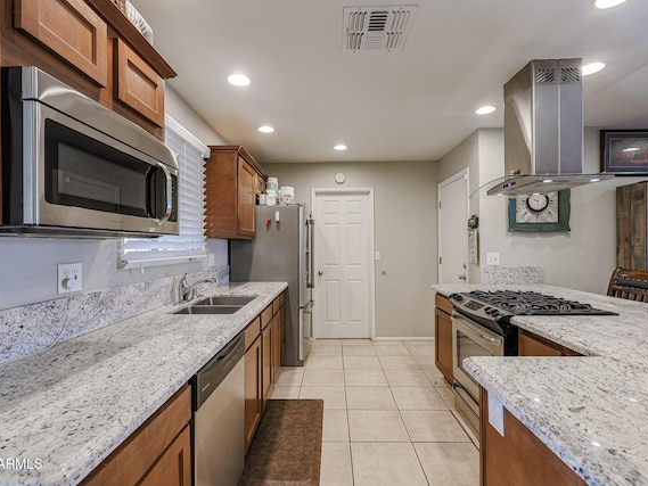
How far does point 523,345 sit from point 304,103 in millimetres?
2231

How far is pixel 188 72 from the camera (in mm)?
2020

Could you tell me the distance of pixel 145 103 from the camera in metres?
1.28

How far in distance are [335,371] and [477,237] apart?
6.47 feet

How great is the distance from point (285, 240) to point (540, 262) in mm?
2508

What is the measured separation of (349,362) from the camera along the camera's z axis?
134 inches

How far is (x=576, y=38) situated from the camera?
170 centimetres

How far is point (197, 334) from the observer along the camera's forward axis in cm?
139

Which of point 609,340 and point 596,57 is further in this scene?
point 596,57

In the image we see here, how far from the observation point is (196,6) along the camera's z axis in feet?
4.80

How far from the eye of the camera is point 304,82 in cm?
215

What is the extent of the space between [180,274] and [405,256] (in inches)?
114

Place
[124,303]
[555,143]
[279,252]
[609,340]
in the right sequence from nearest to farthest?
1. [609,340]
2. [124,303]
3. [555,143]
4. [279,252]

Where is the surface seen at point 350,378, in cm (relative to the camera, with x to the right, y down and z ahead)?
(25, 132, 300)

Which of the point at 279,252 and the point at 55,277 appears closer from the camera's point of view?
the point at 55,277

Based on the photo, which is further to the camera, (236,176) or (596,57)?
(236,176)

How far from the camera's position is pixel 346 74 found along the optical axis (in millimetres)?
2042

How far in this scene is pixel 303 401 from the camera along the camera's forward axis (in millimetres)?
2575

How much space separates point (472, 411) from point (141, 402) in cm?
205

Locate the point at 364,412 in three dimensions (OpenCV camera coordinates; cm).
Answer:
(32, 132, 239)

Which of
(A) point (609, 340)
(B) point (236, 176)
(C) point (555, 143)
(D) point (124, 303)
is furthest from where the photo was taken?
(B) point (236, 176)

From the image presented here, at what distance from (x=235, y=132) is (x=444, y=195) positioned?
260 centimetres

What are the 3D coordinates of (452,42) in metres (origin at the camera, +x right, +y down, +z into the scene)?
(0.72, -1.13, 1.73)
